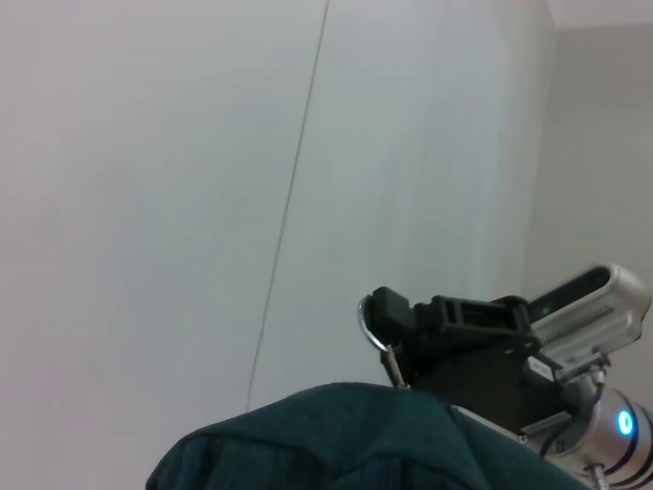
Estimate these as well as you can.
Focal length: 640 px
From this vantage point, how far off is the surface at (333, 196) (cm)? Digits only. 76.5
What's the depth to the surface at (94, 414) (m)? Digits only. 0.500
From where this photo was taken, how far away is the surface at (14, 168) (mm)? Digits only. 423
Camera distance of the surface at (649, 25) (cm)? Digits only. 149.7
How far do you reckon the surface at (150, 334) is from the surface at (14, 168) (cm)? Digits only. 18.2
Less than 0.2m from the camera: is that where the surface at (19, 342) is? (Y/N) N
